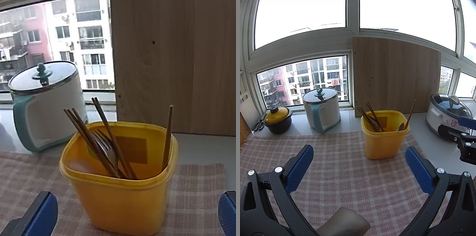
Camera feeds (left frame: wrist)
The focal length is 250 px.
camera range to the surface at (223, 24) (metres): 0.43
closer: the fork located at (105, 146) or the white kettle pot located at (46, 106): fork
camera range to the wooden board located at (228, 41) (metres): 0.44
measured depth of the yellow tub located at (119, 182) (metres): 0.27
